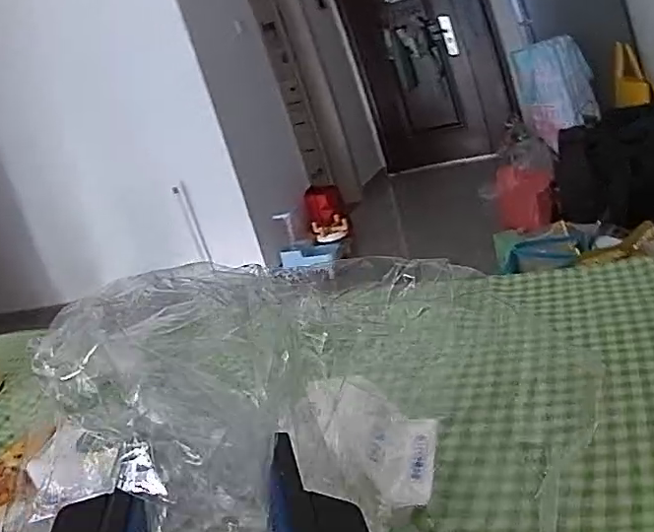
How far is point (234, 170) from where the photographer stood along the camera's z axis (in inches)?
115.28

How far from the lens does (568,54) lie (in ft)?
7.52

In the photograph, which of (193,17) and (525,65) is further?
(193,17)

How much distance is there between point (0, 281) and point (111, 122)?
1.65m

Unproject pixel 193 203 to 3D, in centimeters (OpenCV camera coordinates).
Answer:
(-68.0, -32.5, 305.7)

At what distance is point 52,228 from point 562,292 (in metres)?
3.51

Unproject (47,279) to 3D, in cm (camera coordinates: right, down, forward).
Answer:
(-180.3, 7.6, 364.7)

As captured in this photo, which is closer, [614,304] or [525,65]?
[614,304]

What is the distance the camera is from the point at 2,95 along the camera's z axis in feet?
10.46

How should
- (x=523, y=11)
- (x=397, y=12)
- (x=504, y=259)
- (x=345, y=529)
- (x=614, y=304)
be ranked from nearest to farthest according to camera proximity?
(x=345, y=529) < (x=614, y=304) < (x=504, y=259) < (x=523, y=11) < (x=397, y=12)

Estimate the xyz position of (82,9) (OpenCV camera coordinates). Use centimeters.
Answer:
(-122.9, -137.9, 280.6)

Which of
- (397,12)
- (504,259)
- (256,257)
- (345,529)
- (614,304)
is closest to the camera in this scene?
(345,529)

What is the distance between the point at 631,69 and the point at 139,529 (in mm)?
2888

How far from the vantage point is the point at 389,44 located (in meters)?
4.62

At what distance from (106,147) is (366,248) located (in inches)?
59.63

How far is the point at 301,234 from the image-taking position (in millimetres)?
3314

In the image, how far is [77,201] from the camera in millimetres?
3313

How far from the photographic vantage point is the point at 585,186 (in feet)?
5.76

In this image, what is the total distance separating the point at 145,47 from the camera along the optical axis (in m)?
2.79

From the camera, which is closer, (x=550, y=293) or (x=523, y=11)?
(x=550, y=293)

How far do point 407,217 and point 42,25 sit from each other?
7.858 feet

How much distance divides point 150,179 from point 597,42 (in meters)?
2.38

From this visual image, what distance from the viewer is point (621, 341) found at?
16.20 inches
